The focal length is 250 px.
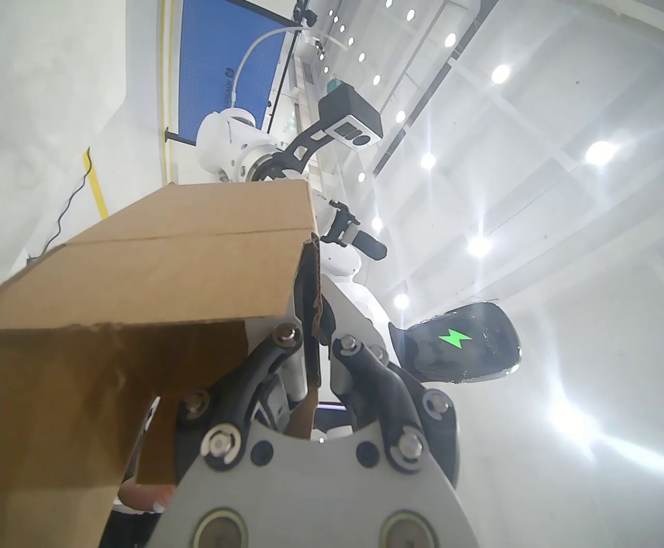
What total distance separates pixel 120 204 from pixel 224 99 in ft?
5.33

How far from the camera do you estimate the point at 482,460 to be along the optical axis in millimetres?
3702

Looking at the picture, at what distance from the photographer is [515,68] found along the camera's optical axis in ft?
11.86

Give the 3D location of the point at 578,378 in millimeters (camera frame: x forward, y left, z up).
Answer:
(3133, -3597, -1364)

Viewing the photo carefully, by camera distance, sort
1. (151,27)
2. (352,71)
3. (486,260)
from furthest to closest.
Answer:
(352,71), (486,260), (151,27)

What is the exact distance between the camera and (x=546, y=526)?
2.96 metres

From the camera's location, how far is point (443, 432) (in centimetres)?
6.4

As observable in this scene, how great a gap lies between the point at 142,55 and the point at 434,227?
188.94 inches

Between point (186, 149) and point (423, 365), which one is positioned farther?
point (186, 149)

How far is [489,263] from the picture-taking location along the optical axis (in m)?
4.20

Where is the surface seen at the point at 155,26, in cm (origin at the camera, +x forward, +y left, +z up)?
(194.8, 141.4, 220.6)

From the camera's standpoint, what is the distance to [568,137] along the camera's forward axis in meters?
3.28

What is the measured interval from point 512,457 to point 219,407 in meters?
5.20

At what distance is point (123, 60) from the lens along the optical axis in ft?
1.46

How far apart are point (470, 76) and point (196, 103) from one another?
460.6cm

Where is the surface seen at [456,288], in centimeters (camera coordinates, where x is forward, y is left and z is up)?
(452.2, -257.2, -18.5)

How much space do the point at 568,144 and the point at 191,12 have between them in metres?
4.98

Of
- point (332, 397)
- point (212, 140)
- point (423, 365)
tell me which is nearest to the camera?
point (212, 140)

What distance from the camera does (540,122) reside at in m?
3.51

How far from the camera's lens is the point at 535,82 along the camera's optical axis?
3.47 meters

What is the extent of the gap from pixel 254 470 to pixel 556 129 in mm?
5372

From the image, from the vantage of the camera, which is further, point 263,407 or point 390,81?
point 390,81
